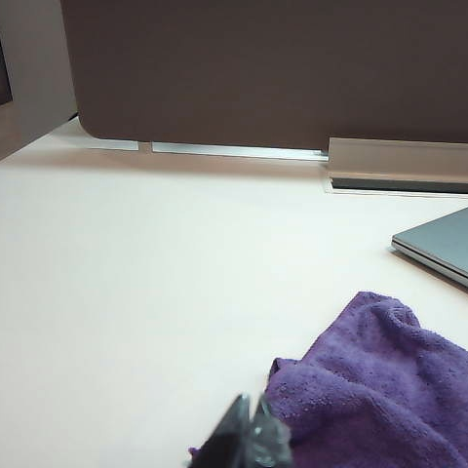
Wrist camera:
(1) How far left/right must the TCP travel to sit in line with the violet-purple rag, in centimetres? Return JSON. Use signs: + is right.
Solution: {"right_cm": 6.2}
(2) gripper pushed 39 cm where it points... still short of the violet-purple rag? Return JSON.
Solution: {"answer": false}
